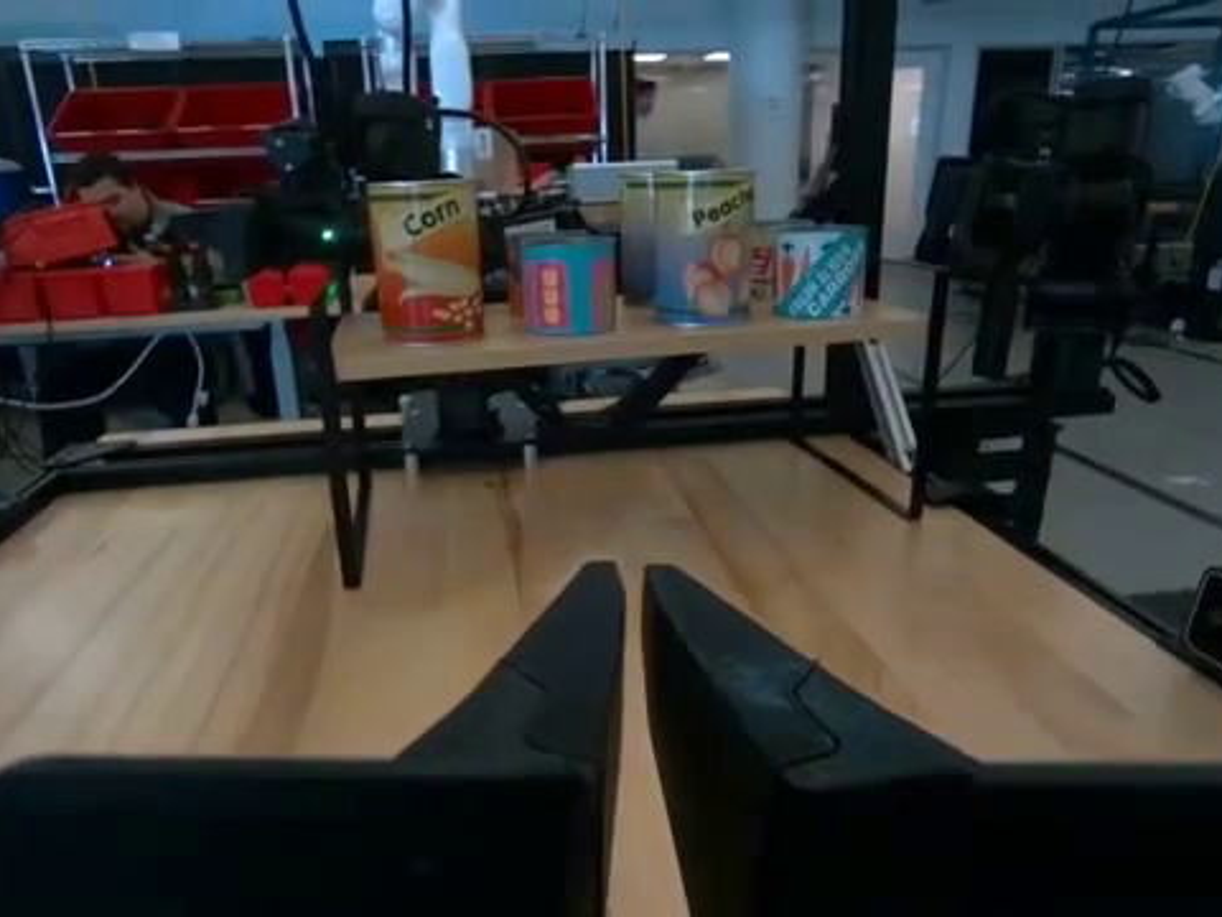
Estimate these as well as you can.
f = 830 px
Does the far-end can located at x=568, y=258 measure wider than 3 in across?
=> No
